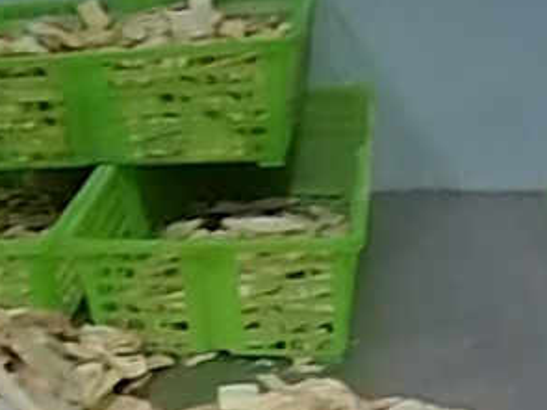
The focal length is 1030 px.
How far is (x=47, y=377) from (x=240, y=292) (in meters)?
0.166

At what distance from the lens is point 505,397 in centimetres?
70.5

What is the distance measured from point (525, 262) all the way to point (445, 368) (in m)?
0.279

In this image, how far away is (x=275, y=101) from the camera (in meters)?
0.833

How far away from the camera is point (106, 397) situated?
70.8 centimetres

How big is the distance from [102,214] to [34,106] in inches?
4.51

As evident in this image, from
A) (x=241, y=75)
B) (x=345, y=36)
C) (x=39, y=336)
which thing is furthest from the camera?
(x=345, y=36)

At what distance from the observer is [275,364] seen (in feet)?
2.498

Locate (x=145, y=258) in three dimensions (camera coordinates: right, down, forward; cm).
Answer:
(-9.3, 3.9, 75.0)

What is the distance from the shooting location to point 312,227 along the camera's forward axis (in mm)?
953

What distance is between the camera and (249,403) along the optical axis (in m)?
0.697

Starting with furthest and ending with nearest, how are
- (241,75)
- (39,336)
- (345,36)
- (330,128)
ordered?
1. (330,128)
2. (345,36)
3. (241,75)
4. (39,336)

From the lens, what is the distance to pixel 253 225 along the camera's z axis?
36.70 inches

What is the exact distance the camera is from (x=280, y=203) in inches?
40.35

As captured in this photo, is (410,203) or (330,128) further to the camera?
(330,128)

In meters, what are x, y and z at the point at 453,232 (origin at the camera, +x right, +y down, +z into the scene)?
(0.167, 0.027, 1.013)

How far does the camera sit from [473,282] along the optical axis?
1004 millimetres

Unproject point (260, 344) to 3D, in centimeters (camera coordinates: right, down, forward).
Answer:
(-1.0, 10.3, 77.3)

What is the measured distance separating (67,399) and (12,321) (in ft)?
0.227

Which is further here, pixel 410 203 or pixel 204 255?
pixel 410 203

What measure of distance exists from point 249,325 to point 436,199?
303mm

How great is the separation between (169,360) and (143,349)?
0.073ft

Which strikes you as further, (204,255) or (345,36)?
(345,36)
